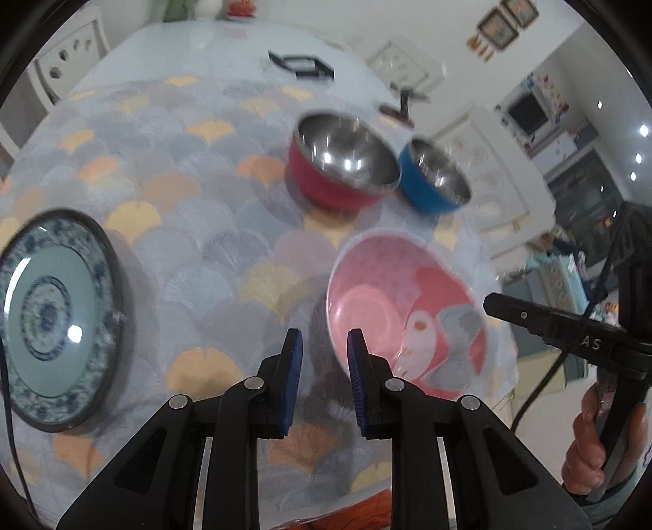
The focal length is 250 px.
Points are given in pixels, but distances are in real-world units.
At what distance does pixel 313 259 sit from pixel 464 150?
20.07 inches

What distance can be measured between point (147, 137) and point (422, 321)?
0.357 m

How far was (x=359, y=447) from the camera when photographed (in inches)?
7.02

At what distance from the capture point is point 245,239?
0.210 metres

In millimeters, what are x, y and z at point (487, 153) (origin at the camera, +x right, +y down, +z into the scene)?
(373, -269, 429)

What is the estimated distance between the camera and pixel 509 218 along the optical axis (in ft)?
1.325

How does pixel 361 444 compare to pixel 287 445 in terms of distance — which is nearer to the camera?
pixel 287 445

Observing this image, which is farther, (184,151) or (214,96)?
(214,96)

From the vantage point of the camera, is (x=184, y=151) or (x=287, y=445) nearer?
(x=287, y=445)

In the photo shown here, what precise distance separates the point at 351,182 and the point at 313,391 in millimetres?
175

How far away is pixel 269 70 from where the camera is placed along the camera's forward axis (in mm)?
368

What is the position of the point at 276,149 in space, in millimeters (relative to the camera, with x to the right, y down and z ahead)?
(-55, -144, 267)

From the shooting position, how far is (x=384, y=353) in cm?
21.8

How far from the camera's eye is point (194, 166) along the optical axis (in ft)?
0.708

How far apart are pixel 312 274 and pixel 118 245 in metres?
0.178

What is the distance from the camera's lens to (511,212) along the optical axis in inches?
15.76

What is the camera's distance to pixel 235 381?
163 millimetres

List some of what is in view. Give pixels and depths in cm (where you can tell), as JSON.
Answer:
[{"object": "pink dotted bowl", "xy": [403, 309], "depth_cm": 23.1}, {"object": "blue steel bowl", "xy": [434, 179]}, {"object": "red steel bowl", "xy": [342, 167]}]
